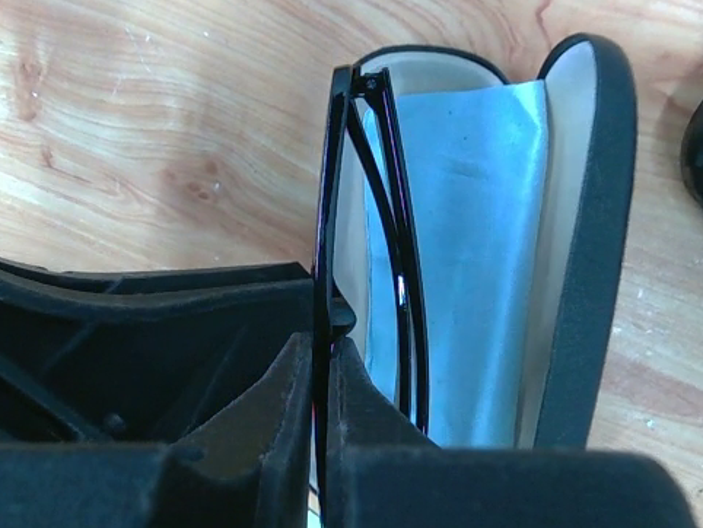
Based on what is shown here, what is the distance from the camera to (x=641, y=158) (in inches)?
7.14

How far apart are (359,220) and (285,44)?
7.5 centimetres

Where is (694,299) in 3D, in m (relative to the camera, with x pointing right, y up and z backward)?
(0.112, -0.012, -0.183)

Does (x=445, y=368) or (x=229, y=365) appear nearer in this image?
(x=229, y=365)

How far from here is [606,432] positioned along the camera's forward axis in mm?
196

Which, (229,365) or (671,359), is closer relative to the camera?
(229,365)

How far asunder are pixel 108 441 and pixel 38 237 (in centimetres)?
16.1

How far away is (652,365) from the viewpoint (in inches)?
7.45

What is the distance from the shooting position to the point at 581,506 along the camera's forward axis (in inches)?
1.22

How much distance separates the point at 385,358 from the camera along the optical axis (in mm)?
191

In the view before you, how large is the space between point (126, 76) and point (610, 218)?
190 millimetres

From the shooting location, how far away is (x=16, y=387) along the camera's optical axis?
108mm

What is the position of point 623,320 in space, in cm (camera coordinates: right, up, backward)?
(9.1, -1.9, -19.0)

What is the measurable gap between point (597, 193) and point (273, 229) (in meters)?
0.125

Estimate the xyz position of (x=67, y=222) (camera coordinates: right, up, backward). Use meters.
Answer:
(-0.123, 0.018, -0.244)

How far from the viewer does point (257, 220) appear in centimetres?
22.0

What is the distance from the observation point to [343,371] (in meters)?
0.116

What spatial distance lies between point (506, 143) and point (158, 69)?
0.138m

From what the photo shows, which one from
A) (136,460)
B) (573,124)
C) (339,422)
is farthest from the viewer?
(573,124)

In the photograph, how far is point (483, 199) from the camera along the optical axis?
0.183 meters

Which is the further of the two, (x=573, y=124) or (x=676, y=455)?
(x=676, y=455)

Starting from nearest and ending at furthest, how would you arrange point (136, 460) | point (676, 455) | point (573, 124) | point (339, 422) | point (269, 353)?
point (136, 460)
point (339, 422)
point (573, 124)
point (269, 353)
point (676, 455)
